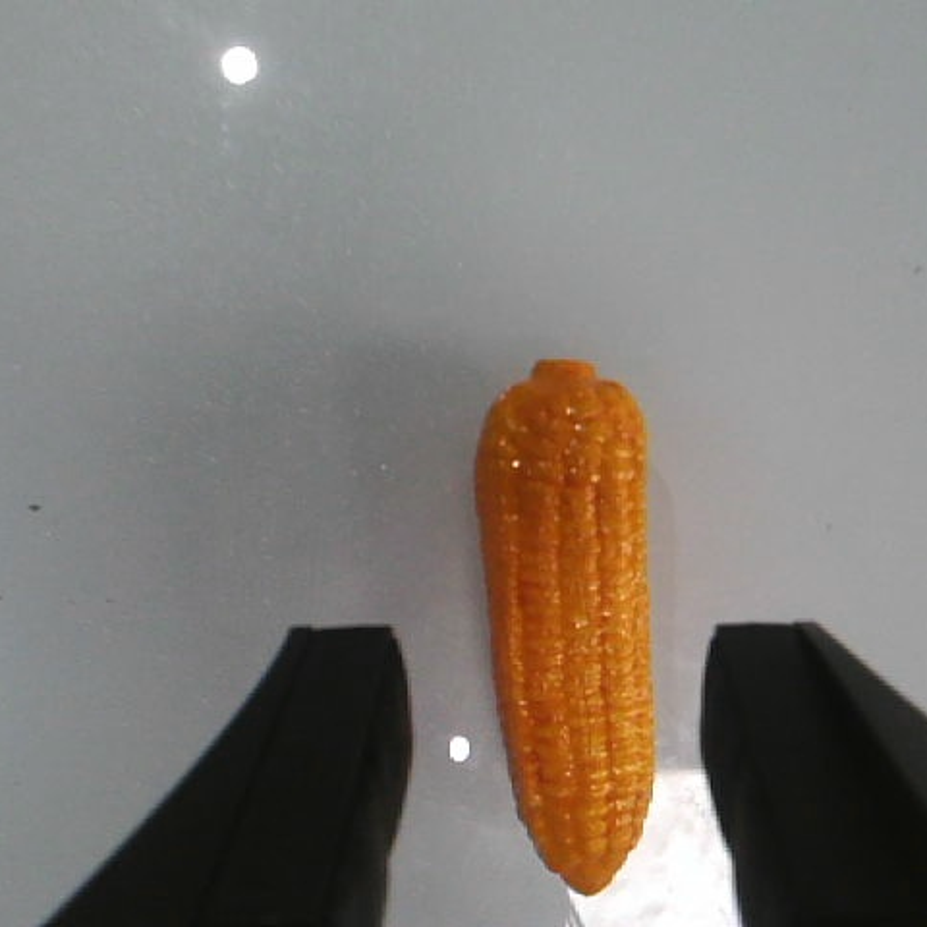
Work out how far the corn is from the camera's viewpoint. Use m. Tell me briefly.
Relative to the camera, the corn sits at a depth of 0.240 metres.
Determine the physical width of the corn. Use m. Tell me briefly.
The width of the corn is 0.040 metres.
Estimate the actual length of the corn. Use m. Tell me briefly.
The longest measurement of the corn is around 0.138 metres.
